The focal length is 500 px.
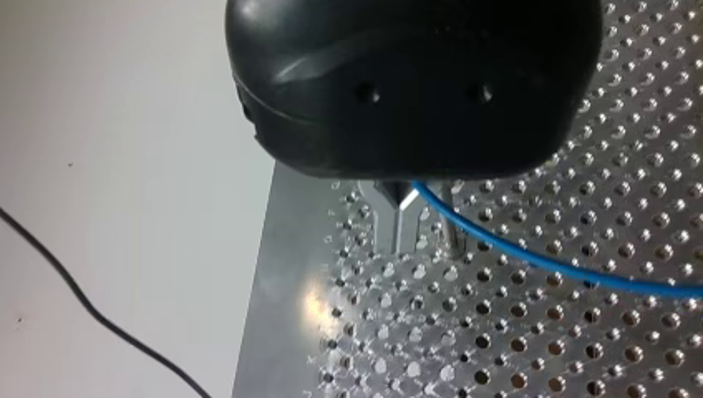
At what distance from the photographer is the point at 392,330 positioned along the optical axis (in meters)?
0.311

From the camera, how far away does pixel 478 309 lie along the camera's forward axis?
307 millimetres

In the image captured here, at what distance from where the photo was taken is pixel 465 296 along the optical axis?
309 mm

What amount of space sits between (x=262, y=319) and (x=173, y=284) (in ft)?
0.258

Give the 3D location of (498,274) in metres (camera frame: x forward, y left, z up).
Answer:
(0.308, -0.087, -0.039)

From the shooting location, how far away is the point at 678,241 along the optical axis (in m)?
0.296

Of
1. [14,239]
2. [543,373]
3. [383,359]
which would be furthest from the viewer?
[14,239]

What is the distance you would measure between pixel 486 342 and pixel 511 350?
0.015 metres

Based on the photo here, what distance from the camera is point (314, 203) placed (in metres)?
0.354

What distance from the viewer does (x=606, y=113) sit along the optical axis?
1.083 feet

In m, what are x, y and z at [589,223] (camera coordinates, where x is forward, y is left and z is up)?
(0.314, -0.145, -0.008)

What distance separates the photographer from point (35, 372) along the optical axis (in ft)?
1.180

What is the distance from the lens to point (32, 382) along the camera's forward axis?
1.173 ft

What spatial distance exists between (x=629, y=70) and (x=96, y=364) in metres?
0.414

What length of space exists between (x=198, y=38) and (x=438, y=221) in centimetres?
27.7

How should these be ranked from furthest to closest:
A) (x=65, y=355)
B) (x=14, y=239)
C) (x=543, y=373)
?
(x=14, y=239) → (x=65, y=355) → (x=543, y=373)

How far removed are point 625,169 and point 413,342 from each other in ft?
0.555

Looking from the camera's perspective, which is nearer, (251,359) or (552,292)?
(552,292)

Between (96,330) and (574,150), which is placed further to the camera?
(96,330)

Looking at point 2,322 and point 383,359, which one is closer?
point 383,359

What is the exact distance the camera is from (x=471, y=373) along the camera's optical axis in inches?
11.47

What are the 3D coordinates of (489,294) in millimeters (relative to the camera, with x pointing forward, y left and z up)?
(305, -81, -51)

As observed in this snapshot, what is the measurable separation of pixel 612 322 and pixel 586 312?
0.56 inches
